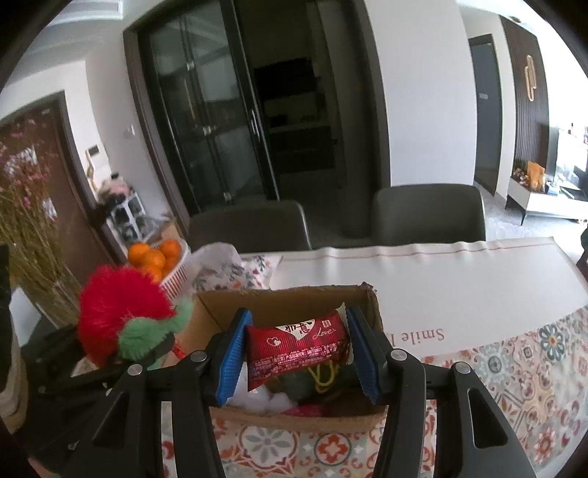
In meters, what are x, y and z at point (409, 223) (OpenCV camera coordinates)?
(0.296, -0.078, 0.544)

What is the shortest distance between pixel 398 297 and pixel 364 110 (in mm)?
1253

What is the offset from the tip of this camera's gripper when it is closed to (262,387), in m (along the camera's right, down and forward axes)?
(-0.045, 0.133, 0.119)

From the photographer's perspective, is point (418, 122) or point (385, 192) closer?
point (385, 192)

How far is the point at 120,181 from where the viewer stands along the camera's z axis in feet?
4.510

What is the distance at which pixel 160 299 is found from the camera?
0.397 ft

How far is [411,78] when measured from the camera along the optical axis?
0.812 meters

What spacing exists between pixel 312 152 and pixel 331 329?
315.6cm

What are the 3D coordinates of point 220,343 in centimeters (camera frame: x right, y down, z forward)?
(-3.1, 3.6, 8.2)

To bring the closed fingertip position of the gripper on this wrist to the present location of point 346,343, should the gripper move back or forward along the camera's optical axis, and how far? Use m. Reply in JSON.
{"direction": "back", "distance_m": 0.030}

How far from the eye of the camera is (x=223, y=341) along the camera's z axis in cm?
8.2

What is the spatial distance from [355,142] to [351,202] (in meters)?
0.449

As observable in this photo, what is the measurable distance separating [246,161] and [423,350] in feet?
4.694

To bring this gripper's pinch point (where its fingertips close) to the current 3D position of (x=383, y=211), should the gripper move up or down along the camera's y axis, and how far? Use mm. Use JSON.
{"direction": "up", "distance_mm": 143}

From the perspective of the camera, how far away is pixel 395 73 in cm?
81.4

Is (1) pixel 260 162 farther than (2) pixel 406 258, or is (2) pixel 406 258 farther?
(1) pixel 260 162

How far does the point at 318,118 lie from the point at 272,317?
3.217m

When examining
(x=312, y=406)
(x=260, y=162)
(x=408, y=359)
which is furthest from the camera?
(x=260, y=162)

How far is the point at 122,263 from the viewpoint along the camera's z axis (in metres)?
1.597

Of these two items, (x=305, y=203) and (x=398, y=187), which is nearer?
(x=398, y=187)

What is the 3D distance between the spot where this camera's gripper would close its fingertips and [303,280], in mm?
364

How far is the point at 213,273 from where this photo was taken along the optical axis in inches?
18.41

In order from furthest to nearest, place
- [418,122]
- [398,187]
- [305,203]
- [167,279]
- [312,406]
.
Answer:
[305,203] → [418,122] → [398,187] → [167,279] → [312,406]

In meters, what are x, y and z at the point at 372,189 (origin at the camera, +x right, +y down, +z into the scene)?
(0.526, -0.450, 1.488)

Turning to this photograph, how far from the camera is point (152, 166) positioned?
4.403 feet

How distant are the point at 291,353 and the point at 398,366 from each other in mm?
45

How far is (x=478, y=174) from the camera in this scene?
2.418 m
